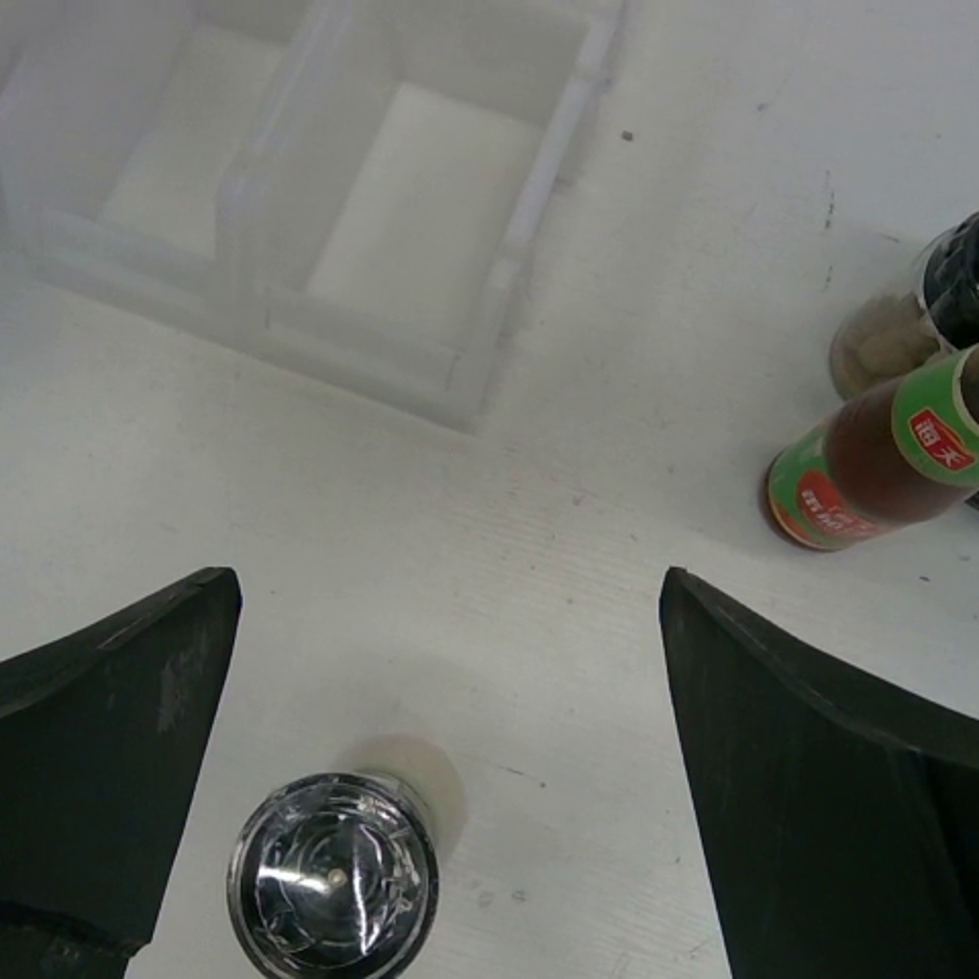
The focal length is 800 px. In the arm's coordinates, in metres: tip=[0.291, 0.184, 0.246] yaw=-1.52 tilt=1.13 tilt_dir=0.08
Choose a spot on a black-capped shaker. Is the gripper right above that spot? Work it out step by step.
Black-capped shaker: pixel (969, 286)
Going straight down, the gripper lands at: (492, 653)
Offset right in the image ~ 0.176 m
Offset up in the image ~ 0.125 m
Image right, in the arm's axes = (cos(yaw), sin(yaw)) = (cos(-1.52), sin(-1.52)) = (0.051, -0.999)
Image up, in the arm's axes = (-sin(yaw), cos(yaw)) = (0.999, 0.051)
Move = offset right * image right + offset up * image up = 0.176 * (0.051, -0.999) + 0.125 * (0.999, 0.051) = (0.134, -0.169) m
New position = tip + move = (0.291, 0.184) + (0.134, -0.169) = (0.425, 0.015) m
Distance to move = sqrt(0.134**2 + (-0.169)**2) = 0.216 m
Lined up (within 0.02 m)? 0.216 >= 0.02, so no
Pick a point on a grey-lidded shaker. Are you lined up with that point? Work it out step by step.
Grey-lidded shaker: pixel (333, 880)
Going straight down, the gripper lands at: (492, 653)
Offset right in the image ~ -0.040 m
Offset up in the image ~ -0.071 m
Image right, in the arm's axes = (cos(yaw), sin(yaw)) = (cos(-1.52), sin(-1.52)) = (0.051, -0.999)
Image up, in the arm's axes = (-sin(yaw), cos(yaw)) = (0.999, 0.051)
Move = offset right * image right + offset up * image up = -0.040 * (0.051, -0.999) + (-0.071) * (0.999, 0.051) = (-0.073, 0.036) m
New position = tip + move = (0.291, 0.184) + (-0.073, 0.036) = (0.218, 0.220) m
Distance to move = sqrt((-0.073)**2 + 0.036**2) = 0.081 m
Lined up (within 0.02 m)? 0.081 >= 0.02, so no
